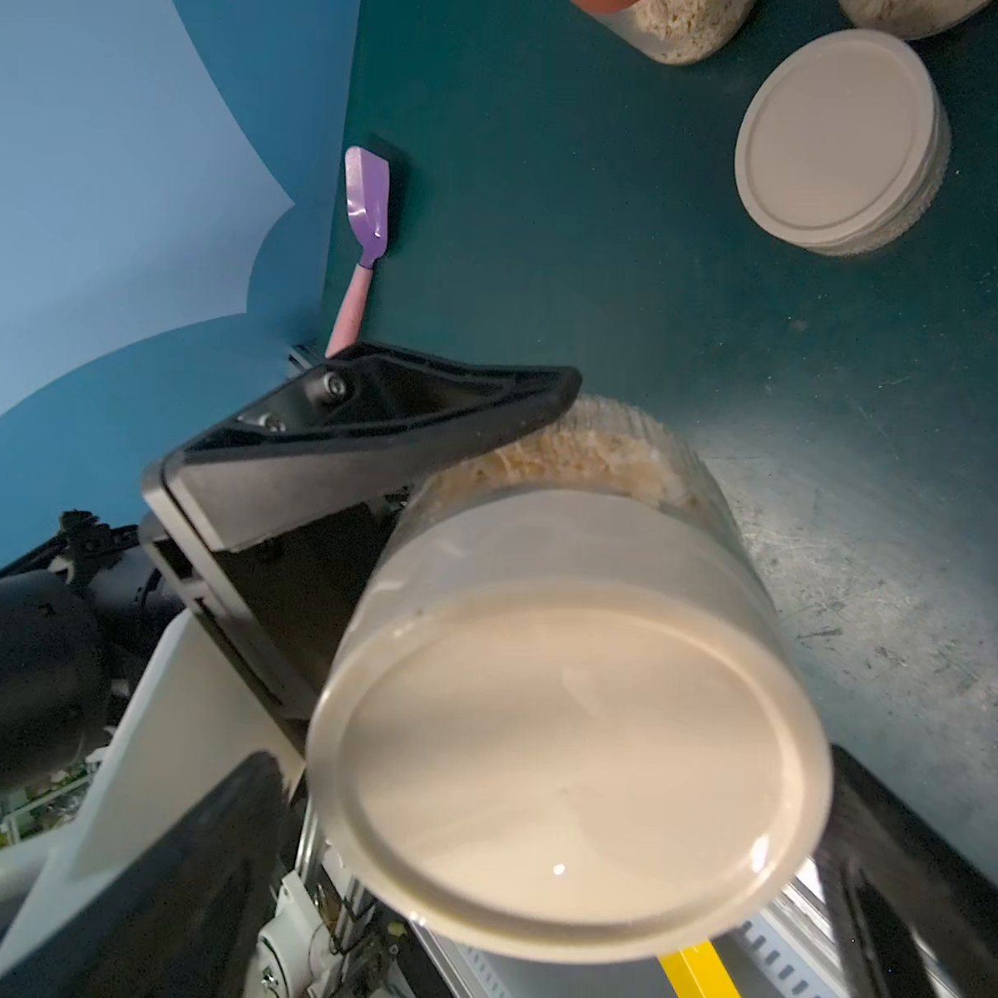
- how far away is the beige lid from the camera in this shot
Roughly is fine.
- 86 mm
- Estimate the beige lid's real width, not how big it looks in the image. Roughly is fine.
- 77 mm
